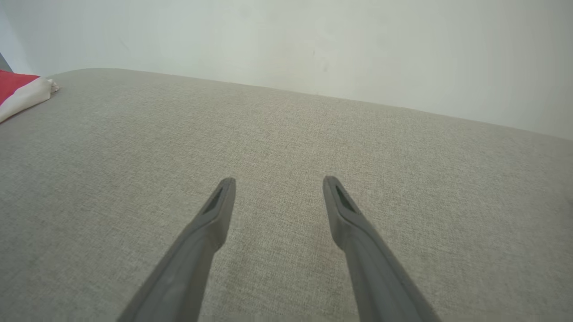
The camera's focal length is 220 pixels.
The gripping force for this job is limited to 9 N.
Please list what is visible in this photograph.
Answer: The photograph shows two grey gripper fingers, a greyish woven surface, a pale wall, and part of a red and white item at the left edge.
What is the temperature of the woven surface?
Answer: The photo cannot show this.
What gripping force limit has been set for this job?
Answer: The gripping force limit is 9 N.
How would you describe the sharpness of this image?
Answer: Somewhat soft and slightly grainy.
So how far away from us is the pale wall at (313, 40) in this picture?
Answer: 448mm, roughly.
